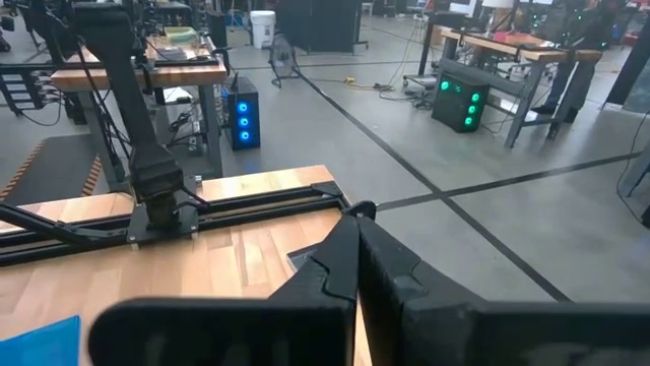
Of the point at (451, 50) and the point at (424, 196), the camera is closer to the point at (424, 196).
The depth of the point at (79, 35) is 49 cm.
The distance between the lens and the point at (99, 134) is 170 cm.
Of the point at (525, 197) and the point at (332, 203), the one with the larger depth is the point at (525, 197).
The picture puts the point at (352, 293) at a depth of 6 cm.
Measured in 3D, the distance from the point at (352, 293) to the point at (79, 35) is 62 cm.
